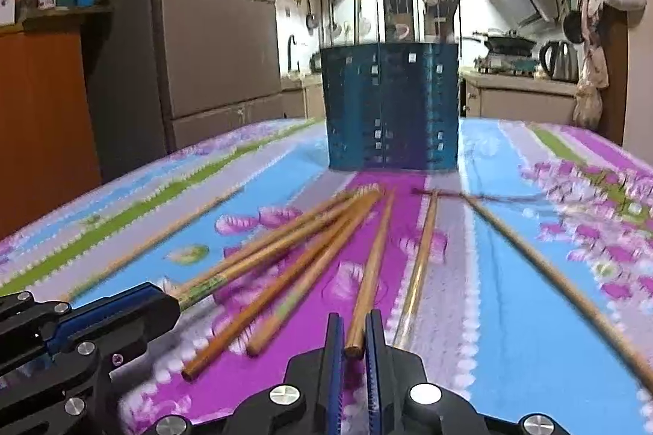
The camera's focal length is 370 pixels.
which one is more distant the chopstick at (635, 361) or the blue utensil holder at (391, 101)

The blue utensil holder.

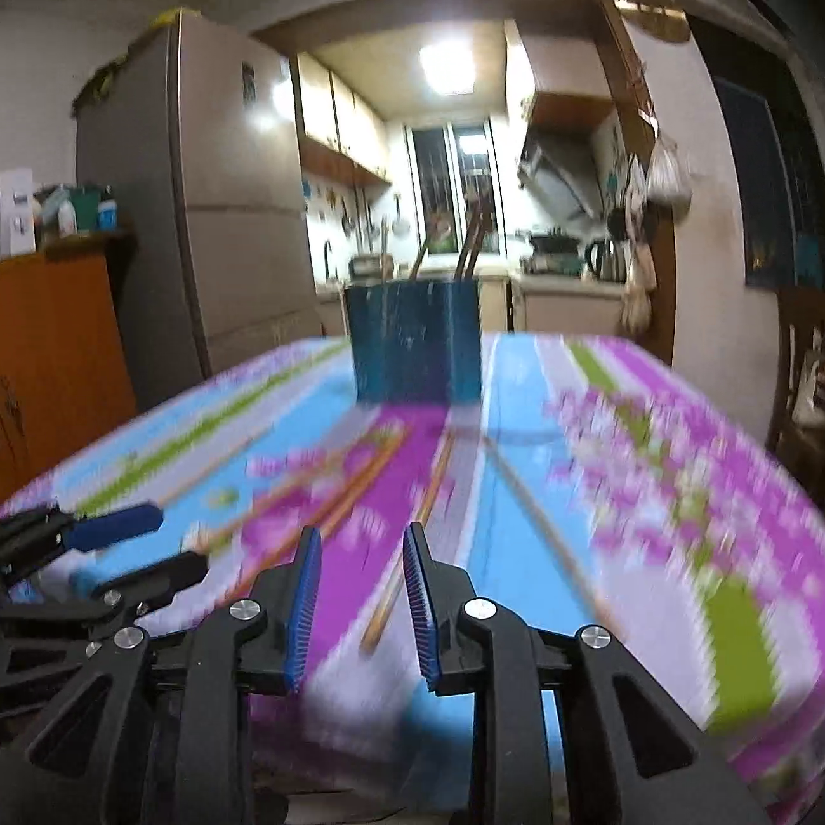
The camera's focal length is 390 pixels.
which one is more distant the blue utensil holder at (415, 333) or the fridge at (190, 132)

The fridge.

